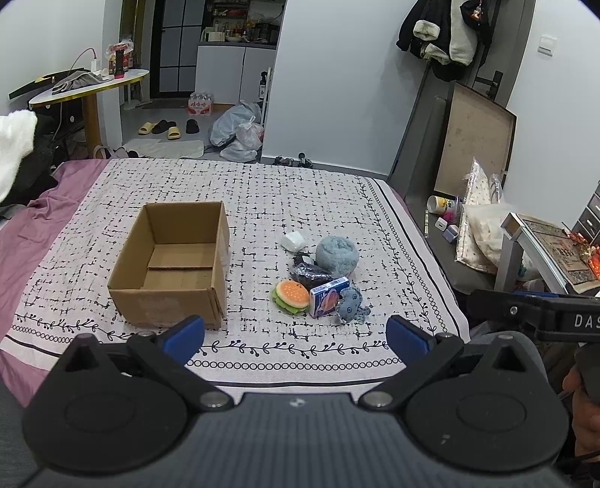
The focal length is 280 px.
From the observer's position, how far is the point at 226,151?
1733mm

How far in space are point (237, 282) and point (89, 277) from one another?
276 millimetres

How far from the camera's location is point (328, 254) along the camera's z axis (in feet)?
1.606

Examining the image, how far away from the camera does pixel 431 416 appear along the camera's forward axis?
0.161 feet

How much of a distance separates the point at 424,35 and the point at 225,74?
2008 millimetres

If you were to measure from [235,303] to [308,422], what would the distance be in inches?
15.54

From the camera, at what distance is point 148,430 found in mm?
44

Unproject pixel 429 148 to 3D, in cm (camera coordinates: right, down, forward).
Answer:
(44.7, -34.4, 81.2)

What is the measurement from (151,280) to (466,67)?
4.974 ft

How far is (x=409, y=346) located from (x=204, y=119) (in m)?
2.663

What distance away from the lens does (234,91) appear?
240.2 centimetres

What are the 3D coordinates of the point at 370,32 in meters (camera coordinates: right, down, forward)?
(0.421, -1.236, 1.177)

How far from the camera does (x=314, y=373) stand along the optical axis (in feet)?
1.233

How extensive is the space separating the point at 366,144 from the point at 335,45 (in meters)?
0.683

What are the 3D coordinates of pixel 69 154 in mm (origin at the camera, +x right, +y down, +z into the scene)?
(-1270, -539, 1109)

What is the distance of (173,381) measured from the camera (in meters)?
0.064

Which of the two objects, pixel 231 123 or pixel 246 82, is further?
pixel 246 82

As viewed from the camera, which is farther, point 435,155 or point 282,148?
point 282,148

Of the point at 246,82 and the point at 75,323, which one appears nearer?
the point at 75,323

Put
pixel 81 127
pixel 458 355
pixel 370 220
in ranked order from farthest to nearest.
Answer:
1. pixel 81 127
2. pixel 370 220
3. pixel 458 355

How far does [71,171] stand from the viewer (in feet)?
2.132

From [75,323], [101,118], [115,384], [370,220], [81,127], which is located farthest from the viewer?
[101,118]

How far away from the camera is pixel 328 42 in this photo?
1234 millimetres
